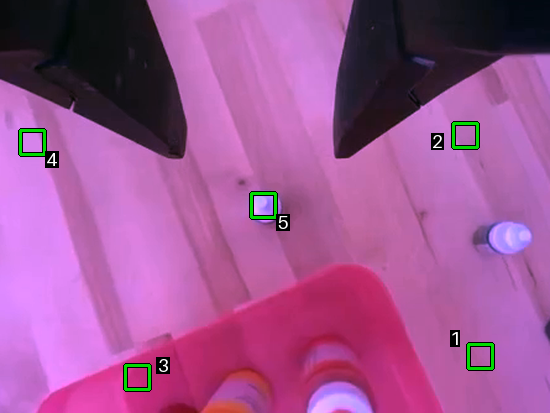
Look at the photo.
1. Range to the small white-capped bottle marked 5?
22.8 cm
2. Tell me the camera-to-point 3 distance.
26.3 cm
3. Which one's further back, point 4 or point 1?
Point 4
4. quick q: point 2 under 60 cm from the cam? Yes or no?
Yes
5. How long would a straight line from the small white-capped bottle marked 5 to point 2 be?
14.4 cm
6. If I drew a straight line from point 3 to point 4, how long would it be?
18.0 cm
